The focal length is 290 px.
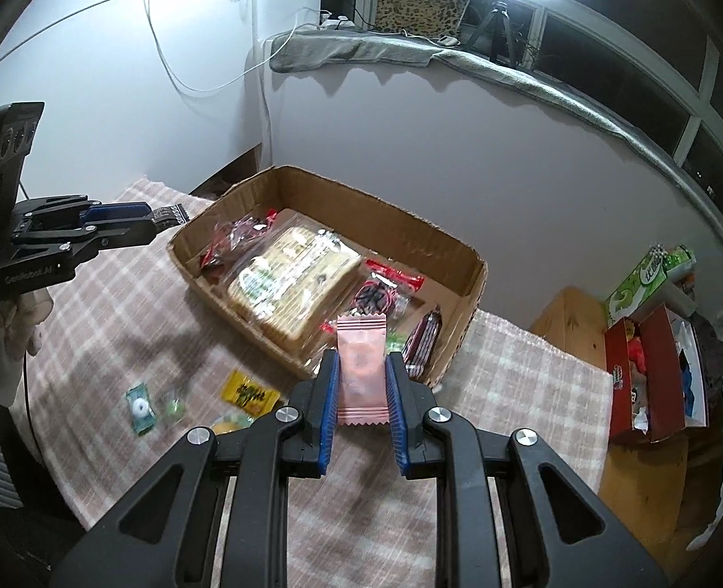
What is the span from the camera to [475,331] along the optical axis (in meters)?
0.269

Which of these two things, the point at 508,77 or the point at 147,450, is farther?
the point at 508,77

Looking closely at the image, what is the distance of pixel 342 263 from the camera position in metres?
0.259

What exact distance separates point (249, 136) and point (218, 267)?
0.639 metres

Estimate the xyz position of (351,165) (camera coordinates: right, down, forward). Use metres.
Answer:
(-0.025, -0.329, 0.690)

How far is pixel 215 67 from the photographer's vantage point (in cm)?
44.3

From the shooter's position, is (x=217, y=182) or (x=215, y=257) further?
(x=217, y=182)

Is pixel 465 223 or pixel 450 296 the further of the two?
pixel 465 223

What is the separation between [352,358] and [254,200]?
25.7 centimetres

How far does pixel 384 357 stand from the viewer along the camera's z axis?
4.89 inches

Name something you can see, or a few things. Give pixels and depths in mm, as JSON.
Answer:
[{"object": "pale pink packet", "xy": [362, 369], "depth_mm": 122}, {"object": "yellow packet", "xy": [249, 392], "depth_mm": 211}]

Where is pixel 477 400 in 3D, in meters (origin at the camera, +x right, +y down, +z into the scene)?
(0.102, 0.094, 0.227)

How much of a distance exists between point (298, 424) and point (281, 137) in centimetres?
81.8

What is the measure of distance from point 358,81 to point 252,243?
50.7 cm

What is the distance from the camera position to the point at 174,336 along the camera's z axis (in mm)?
239

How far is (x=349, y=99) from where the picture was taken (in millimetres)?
555

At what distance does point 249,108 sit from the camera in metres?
0.618

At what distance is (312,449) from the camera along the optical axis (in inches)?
2.63
